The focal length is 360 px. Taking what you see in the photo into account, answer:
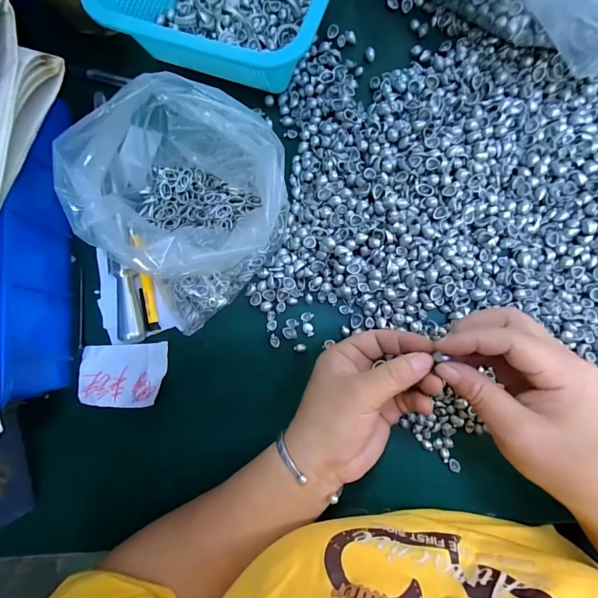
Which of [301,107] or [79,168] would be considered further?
[301,107]

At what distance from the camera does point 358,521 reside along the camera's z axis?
228 millimetres

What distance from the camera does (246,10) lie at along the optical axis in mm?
347

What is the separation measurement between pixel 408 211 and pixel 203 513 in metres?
0.282

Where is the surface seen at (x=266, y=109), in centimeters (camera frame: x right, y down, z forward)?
(-3.0, -17.9, 34.4)

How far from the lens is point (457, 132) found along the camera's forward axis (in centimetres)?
31.7

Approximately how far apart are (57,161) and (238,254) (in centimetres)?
13.9

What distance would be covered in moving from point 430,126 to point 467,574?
32.6cm

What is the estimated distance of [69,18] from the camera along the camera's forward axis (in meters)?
0.355

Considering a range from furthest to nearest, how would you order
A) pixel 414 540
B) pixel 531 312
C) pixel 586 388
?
pixel 531 312, pixel 414 540, pixel 586 388

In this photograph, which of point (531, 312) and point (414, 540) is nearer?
point (414, 540)

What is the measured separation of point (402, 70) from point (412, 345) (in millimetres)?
261

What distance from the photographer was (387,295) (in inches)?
11.96

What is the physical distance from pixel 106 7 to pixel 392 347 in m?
0.344

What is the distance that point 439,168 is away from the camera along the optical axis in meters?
0.310

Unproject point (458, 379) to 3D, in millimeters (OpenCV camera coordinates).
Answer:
(100, 51, 226)

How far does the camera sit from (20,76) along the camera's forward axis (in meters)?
0.233

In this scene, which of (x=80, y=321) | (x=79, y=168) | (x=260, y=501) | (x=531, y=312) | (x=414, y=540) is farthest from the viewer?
(x=80, y=321)

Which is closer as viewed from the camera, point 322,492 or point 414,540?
point 414,540

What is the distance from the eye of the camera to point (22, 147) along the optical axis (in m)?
0.246

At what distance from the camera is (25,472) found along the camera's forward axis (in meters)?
0.308

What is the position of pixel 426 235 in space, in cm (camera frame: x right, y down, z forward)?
(10.7, -5.3, 30.4)

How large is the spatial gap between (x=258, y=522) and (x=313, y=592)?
0.066m
